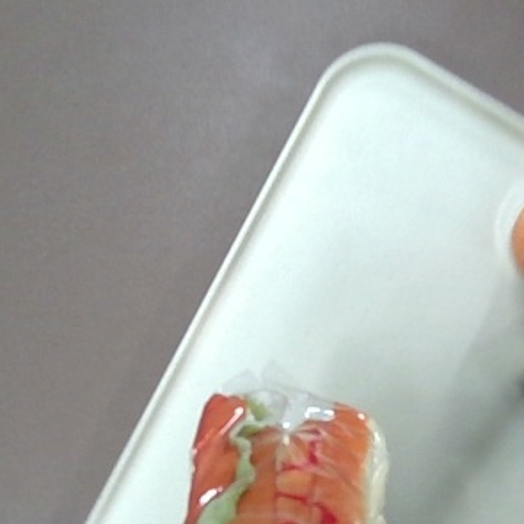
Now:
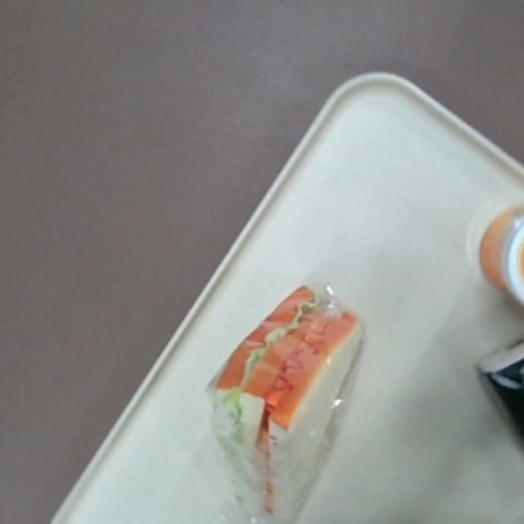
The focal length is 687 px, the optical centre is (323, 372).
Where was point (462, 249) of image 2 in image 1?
[491, 244]
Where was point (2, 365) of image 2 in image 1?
out of view
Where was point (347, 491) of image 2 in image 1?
out of view
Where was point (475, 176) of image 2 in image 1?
[497, 157]
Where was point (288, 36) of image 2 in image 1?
[261, 14]
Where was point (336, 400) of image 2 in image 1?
hidden
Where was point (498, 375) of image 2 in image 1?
out of view
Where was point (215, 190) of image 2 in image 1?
[193, 205]
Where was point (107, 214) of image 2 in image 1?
[68, 245]
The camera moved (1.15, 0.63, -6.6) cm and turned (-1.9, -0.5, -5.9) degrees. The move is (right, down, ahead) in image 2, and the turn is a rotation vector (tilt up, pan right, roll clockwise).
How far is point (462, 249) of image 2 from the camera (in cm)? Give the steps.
In image 1: (491, 244)
Lens distortion: small
Without the rotation = (491, 244) rotated by (1.9, 0.5, 5.9) degrees = (512, 238)
Disparity in x = 512 − 462 = 50 px
Pixels from centre = 512 − 323 = 189 px
Depth = (focal length × move right − pixels from centre × move ahead) / disparity = (687 × 1.15 − 189 × (-6.6)) / 50 = (790.05 − (-1247.4)) / 50 = 2037.45 / 50 = 40.7 cm
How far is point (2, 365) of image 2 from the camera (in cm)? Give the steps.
In image 1: out of view, so can't triangulate
Depth ≈ 43.4 cm
